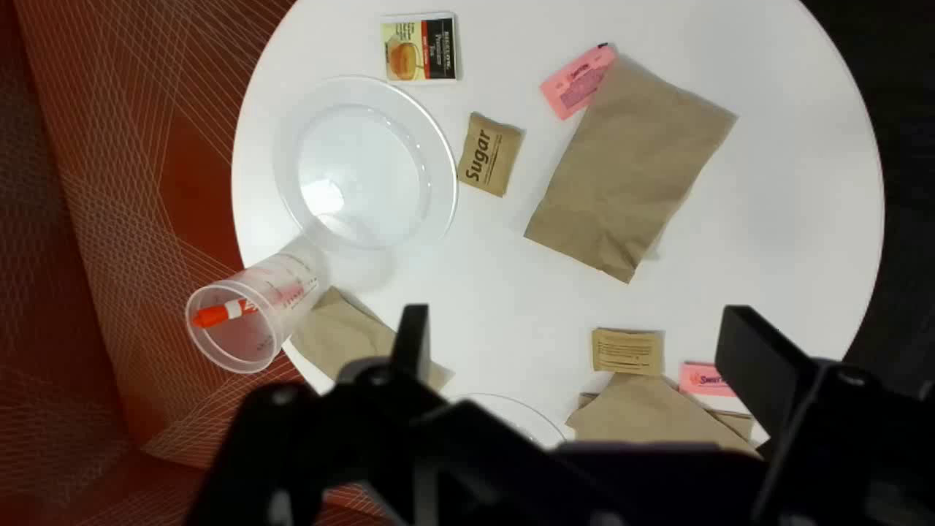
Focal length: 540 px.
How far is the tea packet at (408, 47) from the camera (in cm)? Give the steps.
Real size ≈ 6.4 cm
Edges: (383, 47), (456, 47)
Size in the image = 456 - 383 = 73 px
Distance = focal length · real size / size in the image = 540 · 6.4 / 73 = 47.3 cm
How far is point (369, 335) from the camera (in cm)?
59.4
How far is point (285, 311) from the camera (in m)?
0.520
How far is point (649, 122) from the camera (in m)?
0.432
